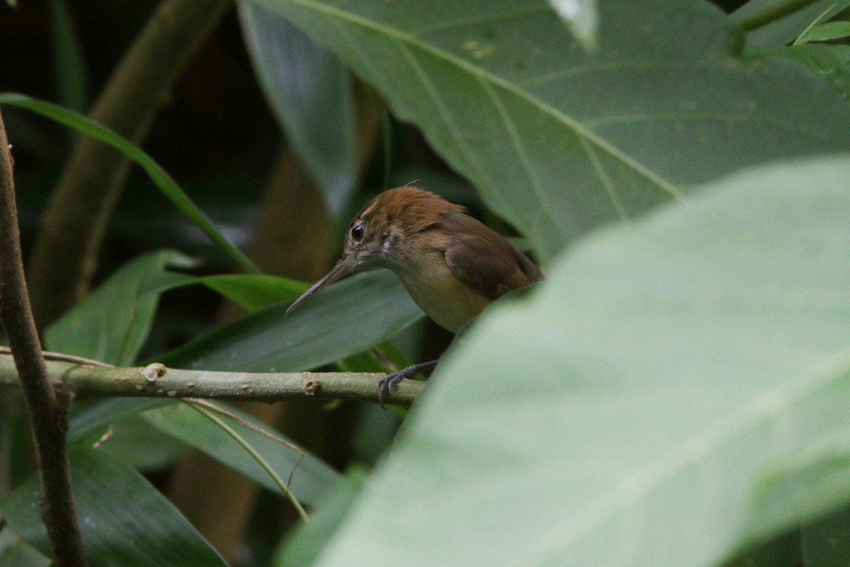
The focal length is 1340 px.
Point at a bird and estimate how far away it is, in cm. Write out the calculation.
Pixel: (429, 259)
Edge pixels: (345, 239), (536, 280)
Span in the image = sqrt((536 - 345)^2 + (280 - 239)^2) = 195 px
Physical span ≈ 5.8 cm
Distance = focal length * physical span / span in the image = 1340 * 5.8 / 195 = 39.9 cm
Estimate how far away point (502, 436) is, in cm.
18.7
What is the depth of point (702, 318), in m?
0.190
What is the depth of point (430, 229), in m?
0.409
